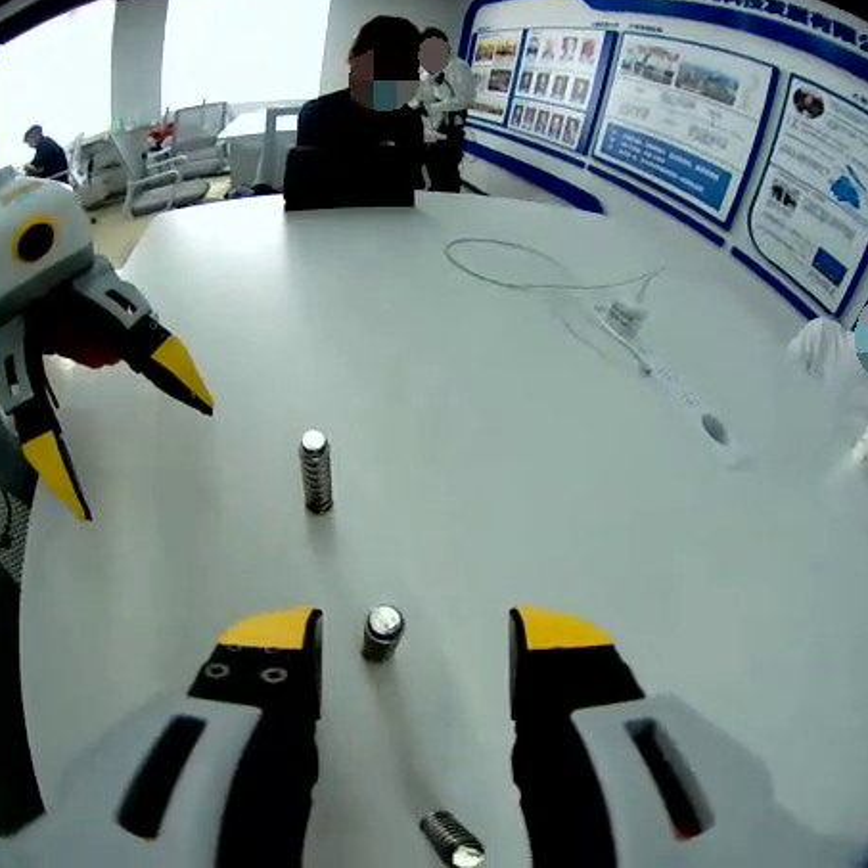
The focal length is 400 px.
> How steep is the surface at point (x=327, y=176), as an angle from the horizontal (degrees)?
86
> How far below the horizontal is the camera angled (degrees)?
47
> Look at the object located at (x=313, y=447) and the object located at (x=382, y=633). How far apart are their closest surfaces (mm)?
78
